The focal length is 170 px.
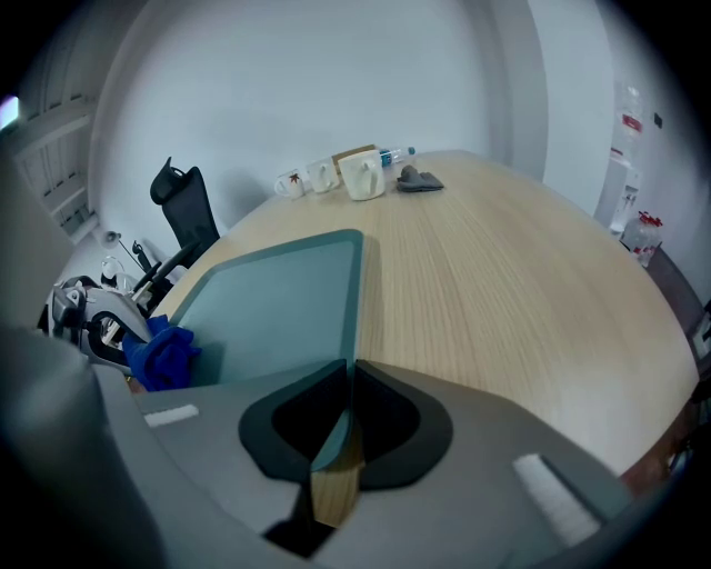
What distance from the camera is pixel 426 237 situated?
7.16 inches

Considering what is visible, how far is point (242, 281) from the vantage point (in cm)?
21.4

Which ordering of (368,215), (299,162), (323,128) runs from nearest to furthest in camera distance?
(368,215)
(323,128)
(299,162)

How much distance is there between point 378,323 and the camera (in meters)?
0.122

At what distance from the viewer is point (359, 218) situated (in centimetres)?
26.6

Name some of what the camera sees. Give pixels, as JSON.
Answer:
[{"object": "cloth", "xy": [162, 357]}]

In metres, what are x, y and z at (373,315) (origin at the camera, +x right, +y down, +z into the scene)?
(0.014, 0.027, 0.128)

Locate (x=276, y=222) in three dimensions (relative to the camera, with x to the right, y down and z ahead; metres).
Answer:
(-0.199, -0.144, 0.386)

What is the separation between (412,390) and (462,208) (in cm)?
24.4

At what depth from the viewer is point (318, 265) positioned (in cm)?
19.2

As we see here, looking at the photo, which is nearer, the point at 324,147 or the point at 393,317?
the point at 393,317

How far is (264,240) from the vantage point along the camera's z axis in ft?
1.034

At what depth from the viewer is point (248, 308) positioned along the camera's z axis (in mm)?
168

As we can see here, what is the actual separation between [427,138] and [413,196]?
597 mm

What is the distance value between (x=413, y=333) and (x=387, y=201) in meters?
0.255

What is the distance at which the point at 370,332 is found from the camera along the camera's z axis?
0.388ft

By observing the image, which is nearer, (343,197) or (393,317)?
(393,317)

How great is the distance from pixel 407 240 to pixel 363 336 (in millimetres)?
123
